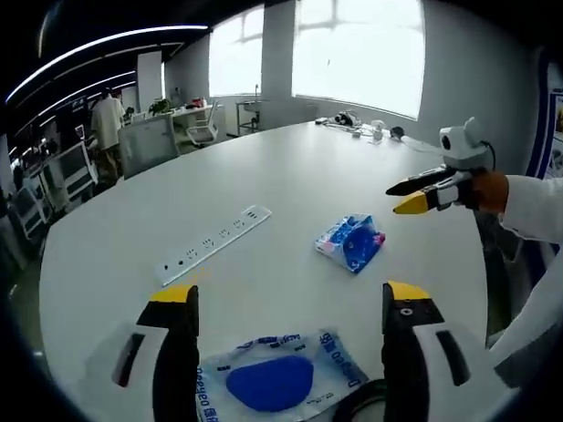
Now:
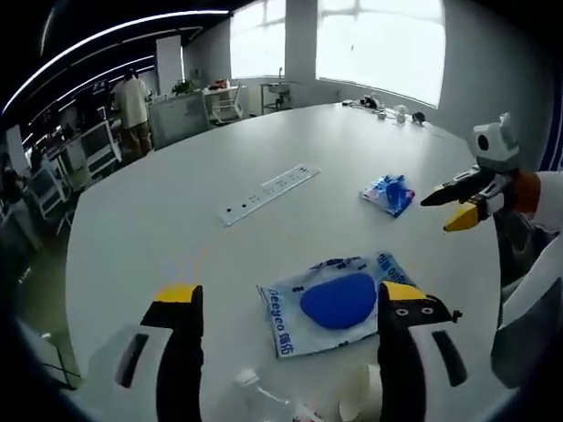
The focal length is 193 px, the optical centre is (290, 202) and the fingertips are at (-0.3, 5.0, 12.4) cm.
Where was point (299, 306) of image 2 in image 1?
[225, 386]
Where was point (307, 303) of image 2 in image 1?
[234, 384]
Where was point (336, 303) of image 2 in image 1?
[264, 388]
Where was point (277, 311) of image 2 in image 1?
[201, 388]
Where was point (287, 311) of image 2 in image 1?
[212, 388]
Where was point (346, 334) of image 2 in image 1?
[276, 417]
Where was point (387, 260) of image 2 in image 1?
[332, 340]
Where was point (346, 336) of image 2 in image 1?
[275, 419]
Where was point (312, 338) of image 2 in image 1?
[240, 416]
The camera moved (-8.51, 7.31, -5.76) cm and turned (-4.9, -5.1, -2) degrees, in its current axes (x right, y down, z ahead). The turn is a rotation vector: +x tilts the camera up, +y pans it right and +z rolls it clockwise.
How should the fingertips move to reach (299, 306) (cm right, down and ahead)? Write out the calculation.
Match in image 1: (225, 386)
Lens distortion: too large to triangulate
Estimated depth ≈ 22.5 cm
Right of the camera ≈ 1.2 cm
Down from the camera ≈ 13.6 cm
From the fingertips = (right, down, depth) - fingertips = (1.2, 13.6, 22.5) - (-0.3, 5.0, 12.4) = (1.5, 8.6, 10.1) cm
Between the fingers? no
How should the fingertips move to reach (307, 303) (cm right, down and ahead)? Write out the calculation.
Match in image 1: (234, 384)
Lens distortion: too large to triangulate
Estimated depth ≈ 22.6 cm
Right of the camera ≈ 2.3 cm
Down from the camera ≈ 13.2 cm
From the fingertips = (right, down, depth) - fingertips = (2.3, 13.2, 22.6) - (-0.3, 5.0, 12.4) = (2.6, 8.2, 10.2) cm
Between the fingers? no
